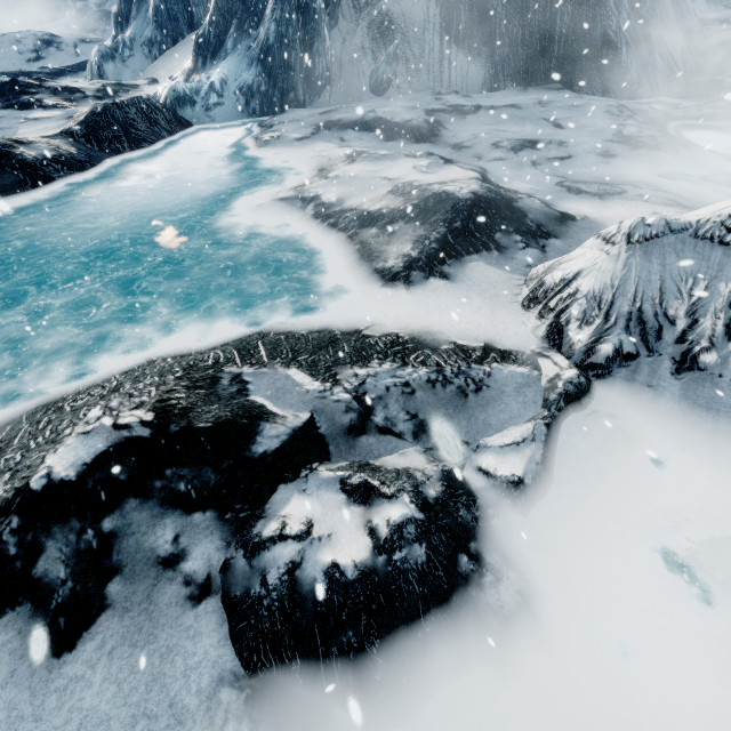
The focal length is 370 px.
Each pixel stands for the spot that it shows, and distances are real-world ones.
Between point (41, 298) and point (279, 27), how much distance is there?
1738 centimetres

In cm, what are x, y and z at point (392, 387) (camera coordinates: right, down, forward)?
(30, 25, 412)

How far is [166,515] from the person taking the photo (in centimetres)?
289

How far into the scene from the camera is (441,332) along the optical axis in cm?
523

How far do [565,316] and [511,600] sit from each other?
3.54m

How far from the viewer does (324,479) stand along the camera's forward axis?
329 cm

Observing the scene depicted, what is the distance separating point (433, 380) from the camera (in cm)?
427

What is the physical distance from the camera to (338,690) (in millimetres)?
2576

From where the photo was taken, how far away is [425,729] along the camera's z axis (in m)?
2.52

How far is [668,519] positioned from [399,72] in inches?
838

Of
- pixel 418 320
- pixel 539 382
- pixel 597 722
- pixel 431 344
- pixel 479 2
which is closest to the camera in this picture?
pixel 597 722

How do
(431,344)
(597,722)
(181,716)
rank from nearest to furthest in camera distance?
(181,716), (597,722), (431,344)

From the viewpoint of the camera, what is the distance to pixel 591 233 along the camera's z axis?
7.04 metres

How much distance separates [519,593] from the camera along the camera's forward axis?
2965 mm

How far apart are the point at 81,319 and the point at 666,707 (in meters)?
8.42

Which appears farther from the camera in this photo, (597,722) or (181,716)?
(597,722)

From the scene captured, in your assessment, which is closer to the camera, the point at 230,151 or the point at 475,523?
the point at 475,523

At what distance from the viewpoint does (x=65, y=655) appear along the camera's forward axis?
2.41 metres

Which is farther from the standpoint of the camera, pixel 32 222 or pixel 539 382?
pixel 32 222

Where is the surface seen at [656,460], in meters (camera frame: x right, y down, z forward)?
(3.10, 1.02, 3.90)

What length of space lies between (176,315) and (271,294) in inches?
63.2

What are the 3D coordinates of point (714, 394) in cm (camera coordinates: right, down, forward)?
(399, 33, 418)

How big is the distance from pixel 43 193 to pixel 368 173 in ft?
29.7
